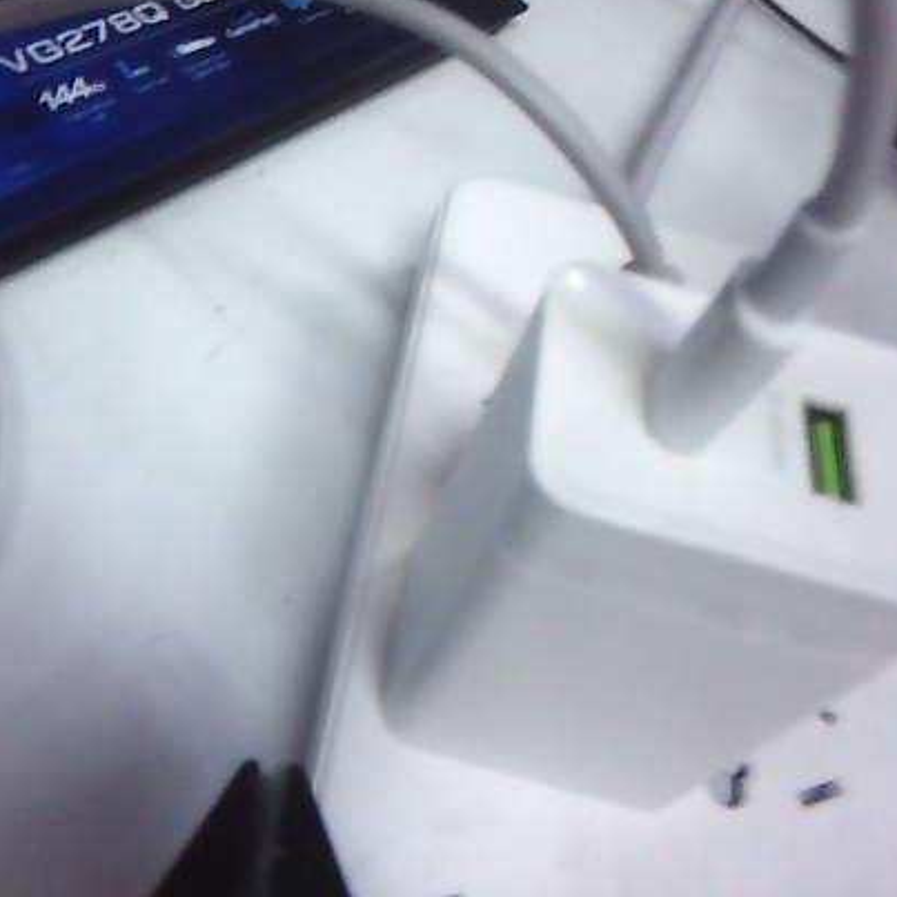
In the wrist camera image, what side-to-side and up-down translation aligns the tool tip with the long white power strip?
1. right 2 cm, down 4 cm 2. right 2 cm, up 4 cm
1
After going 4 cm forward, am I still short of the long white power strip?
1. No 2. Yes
1
